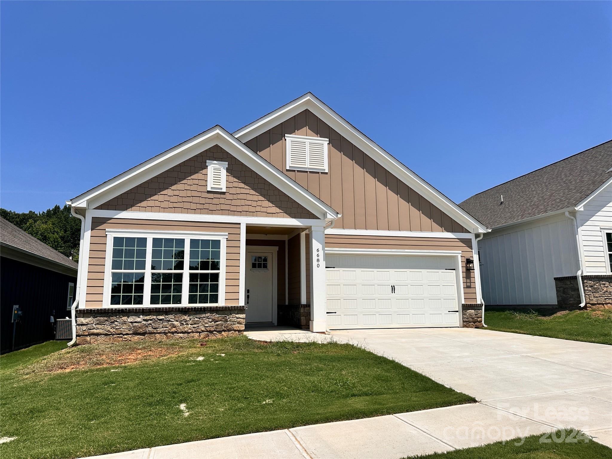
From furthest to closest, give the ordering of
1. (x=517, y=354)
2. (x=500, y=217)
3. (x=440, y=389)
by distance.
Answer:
(x=500, y=217) → (x=517, y=354) → (x=440, y=389)

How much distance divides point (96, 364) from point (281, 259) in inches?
278

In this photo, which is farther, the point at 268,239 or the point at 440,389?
the point at 268,239

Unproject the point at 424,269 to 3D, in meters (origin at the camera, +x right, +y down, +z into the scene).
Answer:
(3.84, 1.31, 13.57)

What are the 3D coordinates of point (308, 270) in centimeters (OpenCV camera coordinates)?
(8, 117, 1184)

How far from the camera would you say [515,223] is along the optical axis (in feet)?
55.0

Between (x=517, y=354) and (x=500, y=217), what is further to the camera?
(x=500, y=217)

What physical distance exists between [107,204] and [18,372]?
3958mm

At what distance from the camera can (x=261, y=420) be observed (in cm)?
471

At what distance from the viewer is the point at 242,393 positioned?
576 centimetres

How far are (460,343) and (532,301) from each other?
27.0 feet

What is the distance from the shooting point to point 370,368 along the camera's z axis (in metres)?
7.12

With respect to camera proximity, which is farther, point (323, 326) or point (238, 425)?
point (323, 326)

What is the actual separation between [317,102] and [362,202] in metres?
3.74

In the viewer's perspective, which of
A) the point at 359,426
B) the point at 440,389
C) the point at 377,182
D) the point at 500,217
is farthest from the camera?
the point at 500,217

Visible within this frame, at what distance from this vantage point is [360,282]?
42.6 ft

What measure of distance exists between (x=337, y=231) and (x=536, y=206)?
29.3 feet

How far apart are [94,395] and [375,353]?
5.01 meters

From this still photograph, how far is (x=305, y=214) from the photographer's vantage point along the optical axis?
1137cm

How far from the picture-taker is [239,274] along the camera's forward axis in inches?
412

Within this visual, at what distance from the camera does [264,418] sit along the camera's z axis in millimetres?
4777

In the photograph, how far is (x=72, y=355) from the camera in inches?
327

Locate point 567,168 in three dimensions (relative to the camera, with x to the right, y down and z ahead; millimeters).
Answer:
(11297, -2632, 18125)
